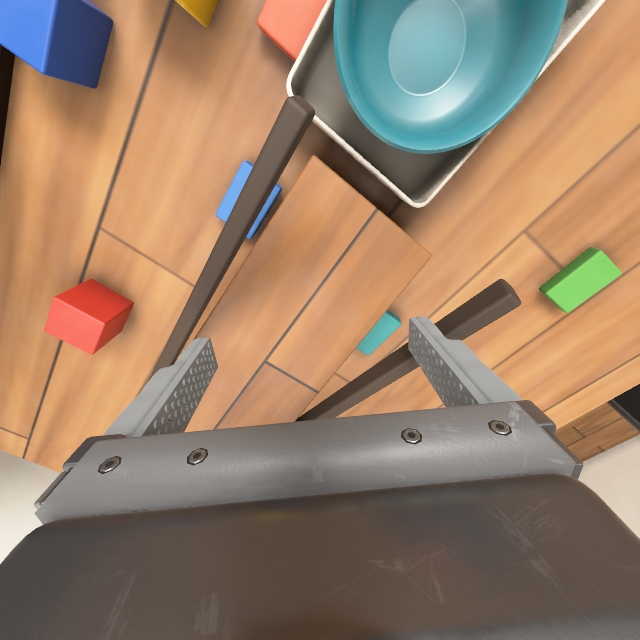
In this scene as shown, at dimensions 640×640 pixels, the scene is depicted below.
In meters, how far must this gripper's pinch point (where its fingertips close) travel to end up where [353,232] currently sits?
0.089

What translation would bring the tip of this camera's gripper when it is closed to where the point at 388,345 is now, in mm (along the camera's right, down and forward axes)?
(78, 14, 144)

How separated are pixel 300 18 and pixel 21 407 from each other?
534 mm

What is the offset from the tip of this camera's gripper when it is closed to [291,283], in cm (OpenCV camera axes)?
(-1.6, -4.0, 4.9)

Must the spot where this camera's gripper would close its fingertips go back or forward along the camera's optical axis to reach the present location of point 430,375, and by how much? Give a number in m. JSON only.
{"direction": "back", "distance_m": 0.030}

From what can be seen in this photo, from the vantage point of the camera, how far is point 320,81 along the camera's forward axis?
0.198m

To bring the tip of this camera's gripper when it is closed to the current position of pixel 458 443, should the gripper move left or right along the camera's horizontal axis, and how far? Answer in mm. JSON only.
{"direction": "right", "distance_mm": 36}

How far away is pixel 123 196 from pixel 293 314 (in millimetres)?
180

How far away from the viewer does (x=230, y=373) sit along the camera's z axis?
0.765 ft

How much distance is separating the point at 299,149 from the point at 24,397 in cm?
46.3

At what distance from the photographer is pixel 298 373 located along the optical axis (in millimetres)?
238

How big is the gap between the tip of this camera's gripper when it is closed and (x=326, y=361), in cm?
7.7

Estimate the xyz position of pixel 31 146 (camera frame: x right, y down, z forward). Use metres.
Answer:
(-0.230, -0.139, 0.230)

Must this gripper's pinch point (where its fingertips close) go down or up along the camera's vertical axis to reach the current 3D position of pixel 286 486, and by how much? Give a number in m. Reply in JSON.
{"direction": "down", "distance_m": 0.021}

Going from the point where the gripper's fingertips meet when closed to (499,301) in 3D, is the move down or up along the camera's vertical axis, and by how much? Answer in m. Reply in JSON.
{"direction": "up", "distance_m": 0.022}

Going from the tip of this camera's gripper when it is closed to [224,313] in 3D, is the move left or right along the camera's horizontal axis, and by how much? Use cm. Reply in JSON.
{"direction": "left", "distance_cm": 6.7}

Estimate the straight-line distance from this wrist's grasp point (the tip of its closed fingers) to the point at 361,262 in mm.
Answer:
81

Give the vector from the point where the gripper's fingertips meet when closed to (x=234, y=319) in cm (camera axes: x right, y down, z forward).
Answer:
(-6.0, -1.3, 5.5)

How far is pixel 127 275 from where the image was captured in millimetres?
281

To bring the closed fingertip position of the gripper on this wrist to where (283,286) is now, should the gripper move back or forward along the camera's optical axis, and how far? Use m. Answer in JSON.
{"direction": "forward", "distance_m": 0.049}
